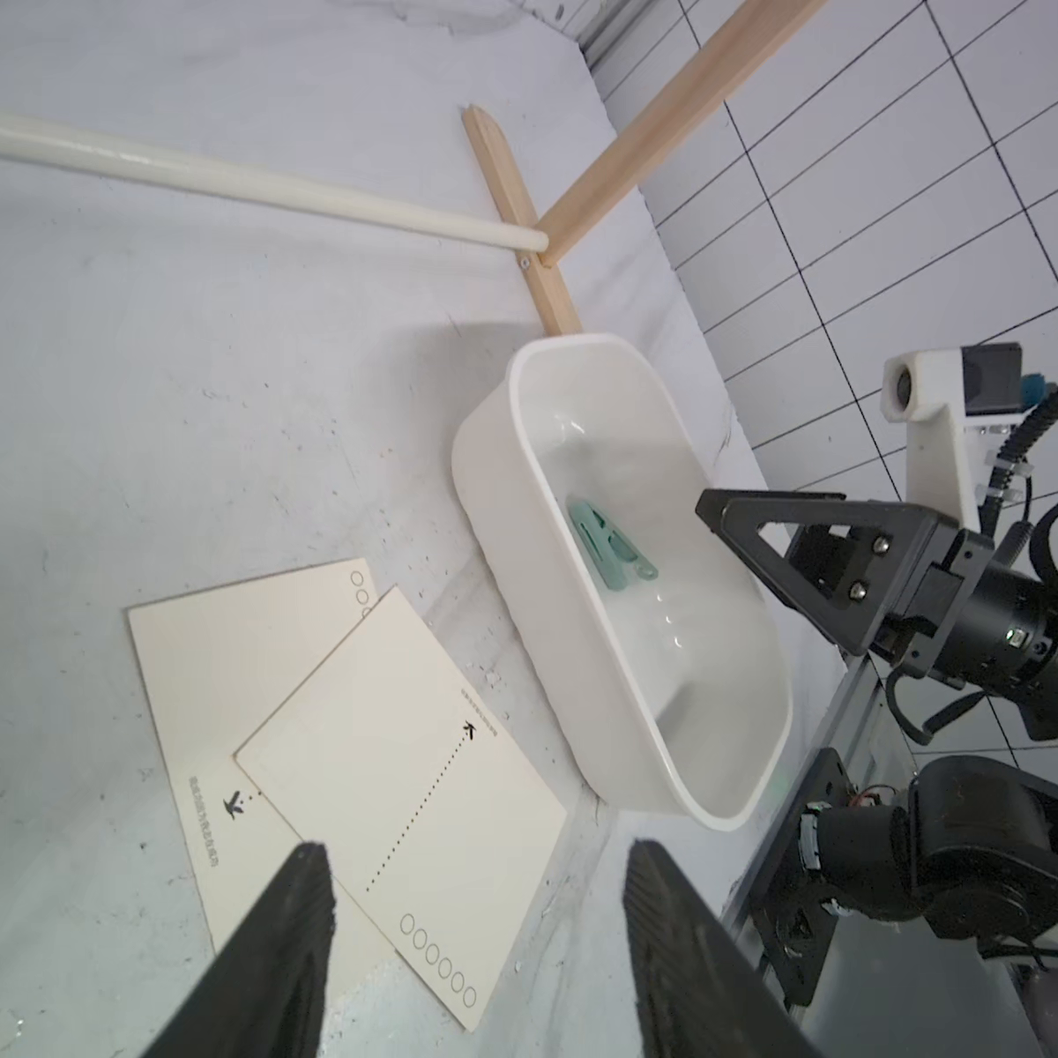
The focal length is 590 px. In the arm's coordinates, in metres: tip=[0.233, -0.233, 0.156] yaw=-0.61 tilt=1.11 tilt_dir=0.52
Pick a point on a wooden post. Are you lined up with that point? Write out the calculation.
Wooden post: pixel (669, 119)
Where the gripper would land, going straight down: (461, 865)
Offset right in the image ≈ 0.157 m
Offset up in the image ≈ 0.359 m
Image right, in the arm's axes = (cos(yaw), sin(yaw)) = (cos(-0.61), sin(-0.61)) = (0.820, -0.573)
Image up, in the arm's axes = (-sin(yaw), cos(yaw)) = (0.573, 0.820)
Move = offset right × image right + offset up × image up = 0.157 × (0.820, -0.573) + 0.359 × (0.573, 0.820) = (0.334, 0.204) m
Target = tip + move = (0.233, -0.233) + (0.334, 0.204) = (0.567, -0.029) m
Distance to move = √(0.334² + 0.204²) = 0.391 m
Lined up (within 0.02 m)? 0.391 ≥ 0.02, so no
